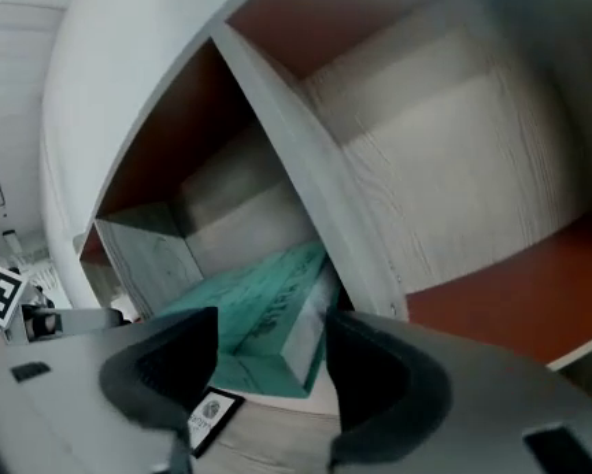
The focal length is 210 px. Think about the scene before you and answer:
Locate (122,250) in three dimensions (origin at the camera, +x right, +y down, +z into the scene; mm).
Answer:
(-256, 26, 248)

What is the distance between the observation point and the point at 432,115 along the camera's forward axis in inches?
6.22

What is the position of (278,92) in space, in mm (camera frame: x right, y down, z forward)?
(-8, -85, 104)

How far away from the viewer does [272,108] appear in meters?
0.089

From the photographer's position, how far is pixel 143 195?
0.256m

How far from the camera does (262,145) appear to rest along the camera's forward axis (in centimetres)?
23.4

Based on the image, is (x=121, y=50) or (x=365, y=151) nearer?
(x=365, y=151)

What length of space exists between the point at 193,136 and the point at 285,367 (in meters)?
0.224

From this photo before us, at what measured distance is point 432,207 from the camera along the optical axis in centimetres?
18.8

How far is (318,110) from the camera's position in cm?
19.0

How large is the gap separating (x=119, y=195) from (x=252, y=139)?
0.636 ft

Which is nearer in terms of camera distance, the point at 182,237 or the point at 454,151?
the point at 454,151

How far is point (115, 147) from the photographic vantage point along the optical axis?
35.7 cm

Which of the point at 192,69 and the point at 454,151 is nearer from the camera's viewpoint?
the point at 192,69

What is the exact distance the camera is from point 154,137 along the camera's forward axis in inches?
6.01

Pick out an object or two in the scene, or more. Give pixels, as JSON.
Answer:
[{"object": "small card", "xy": [200, 419]}]

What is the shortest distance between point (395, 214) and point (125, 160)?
0.280 m

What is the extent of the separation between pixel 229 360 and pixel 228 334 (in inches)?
1.12
